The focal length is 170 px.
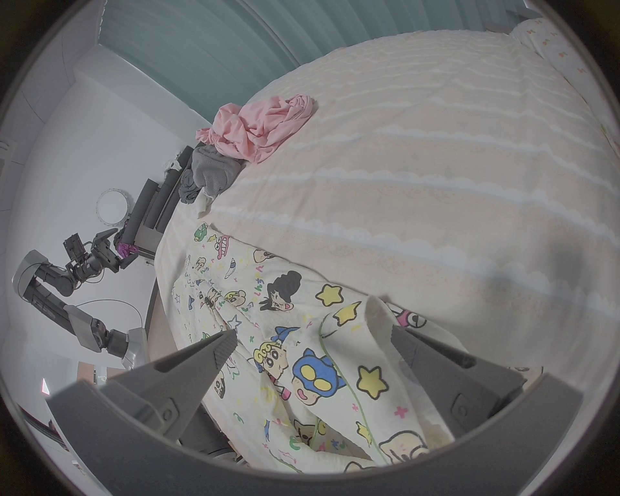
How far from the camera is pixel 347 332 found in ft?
0.36

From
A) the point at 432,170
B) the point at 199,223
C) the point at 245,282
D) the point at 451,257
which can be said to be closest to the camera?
the point at 451,257

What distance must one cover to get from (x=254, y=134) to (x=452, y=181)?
0.40m

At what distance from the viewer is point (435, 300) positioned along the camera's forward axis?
0.11 m

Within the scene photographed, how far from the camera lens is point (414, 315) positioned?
0.366 feet

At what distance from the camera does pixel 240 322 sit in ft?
0.62

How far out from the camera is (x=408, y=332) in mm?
77

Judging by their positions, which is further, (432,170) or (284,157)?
(284,157)

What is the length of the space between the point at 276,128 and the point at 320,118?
103 millimetres

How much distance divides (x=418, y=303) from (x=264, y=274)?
0.17 metres

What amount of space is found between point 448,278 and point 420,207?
6.9 centimetres

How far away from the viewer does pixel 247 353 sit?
169 mm

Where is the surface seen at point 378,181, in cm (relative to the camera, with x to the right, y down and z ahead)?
(7.7, -7.4, 17.1)

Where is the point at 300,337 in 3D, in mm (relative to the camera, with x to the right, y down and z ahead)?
(-8, 76, 131)

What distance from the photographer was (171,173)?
66.47 inches

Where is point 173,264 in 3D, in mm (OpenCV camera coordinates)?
(-484, 56, 490)

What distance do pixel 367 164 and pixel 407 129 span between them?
0.254 feet

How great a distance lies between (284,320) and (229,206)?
30.1 cm

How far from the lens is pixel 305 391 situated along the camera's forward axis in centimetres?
11.0

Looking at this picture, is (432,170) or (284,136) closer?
(432,170)

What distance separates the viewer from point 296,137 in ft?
1.01

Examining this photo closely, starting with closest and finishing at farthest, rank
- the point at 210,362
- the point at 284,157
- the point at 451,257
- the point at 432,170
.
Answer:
the point at 210,362 → the point at 451,257 → the point at 432,170 → the point at 284,157

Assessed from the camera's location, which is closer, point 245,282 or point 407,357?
point 407,357
